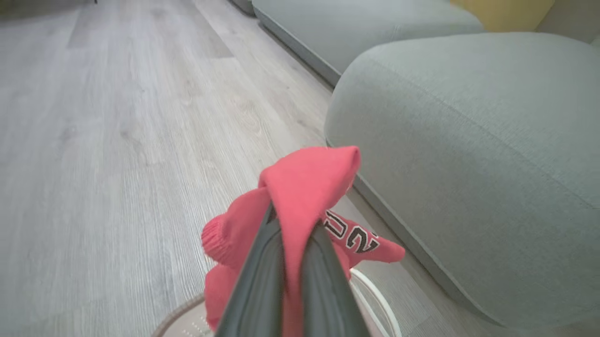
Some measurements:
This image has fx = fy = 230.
sensor-to-spot at x=138, y=187 distance: 570 millimeters
deeper of the spot at x=228, y=86 and the seat at pixel x=468, y=141: the spot at x=228, y=86
the spot at x=451, y=307 or the spot at x=444, y=19 farther away: the spot at x=444, y=19
true distance the seat at pixel x=468, y=141 to the spot at x=531, y=58: 394 millimeters
